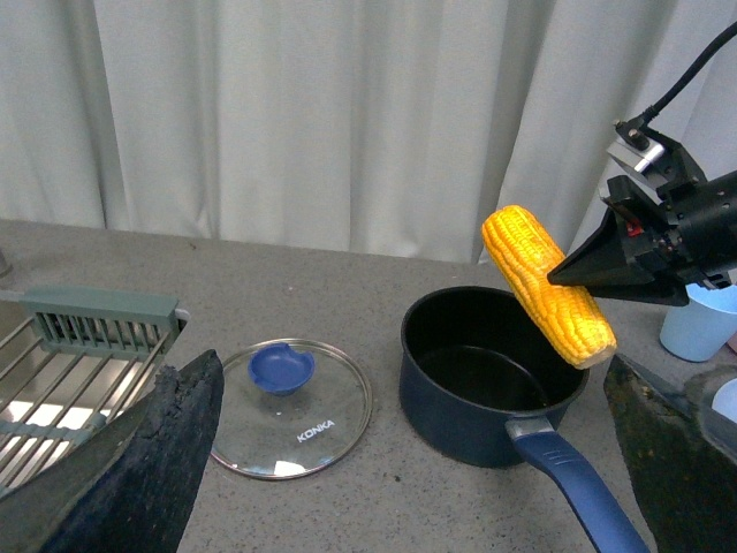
Input: Teleop here — fingers closer to the lid @ 295,411 or the corn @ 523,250?
Output: corn
